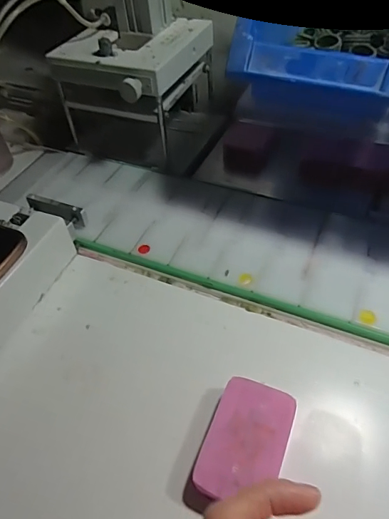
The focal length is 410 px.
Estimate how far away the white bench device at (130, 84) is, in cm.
45.8
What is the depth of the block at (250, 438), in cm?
25.3
